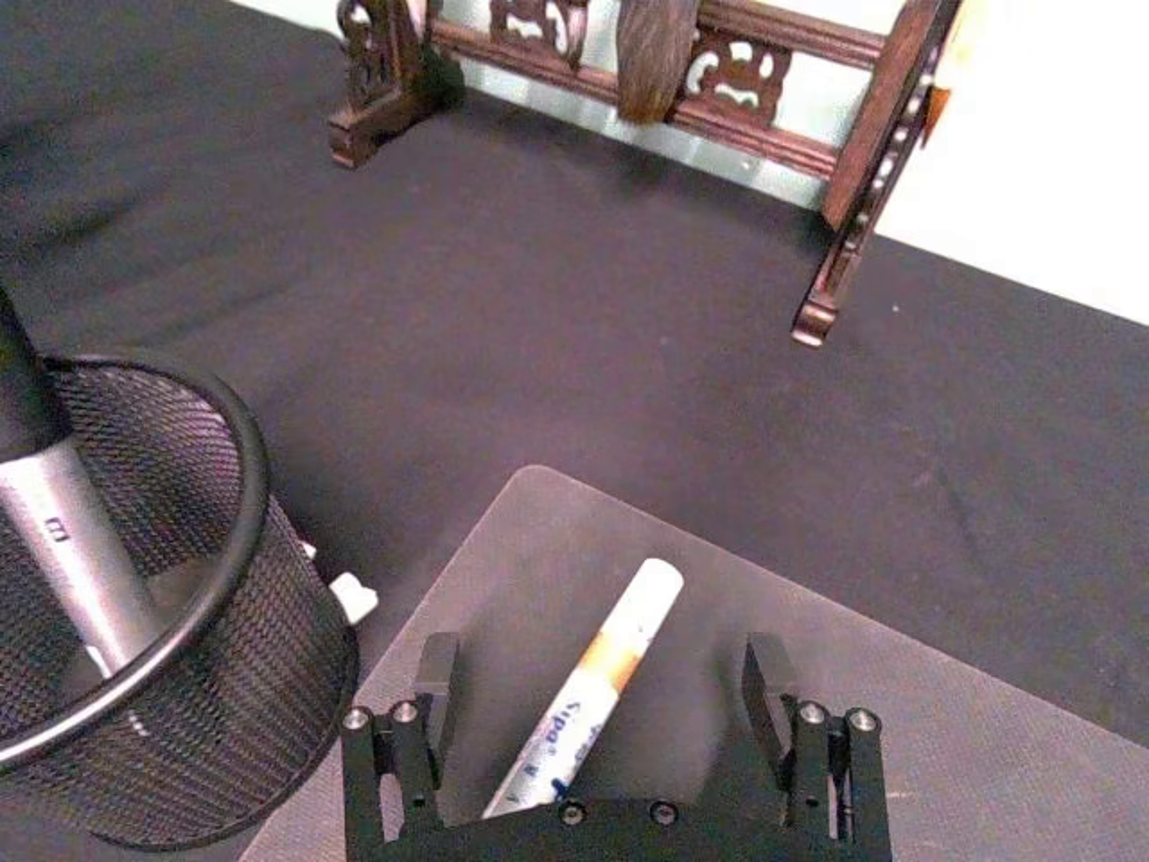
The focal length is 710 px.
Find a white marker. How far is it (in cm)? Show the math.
Pixel: (557, 749)
Edges: (564, 683), (610, 711)
Apparent size = sqrt((610 - 564)^2 + (711 - 683)^2) = 54 px
Physical size: about 1.5 cm
Distance = focal length * physical size / apparent size = 710 * 1.5 / 54 = 19.7 cm
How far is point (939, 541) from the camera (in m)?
0.25
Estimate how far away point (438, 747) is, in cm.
13.5
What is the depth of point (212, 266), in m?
0.32
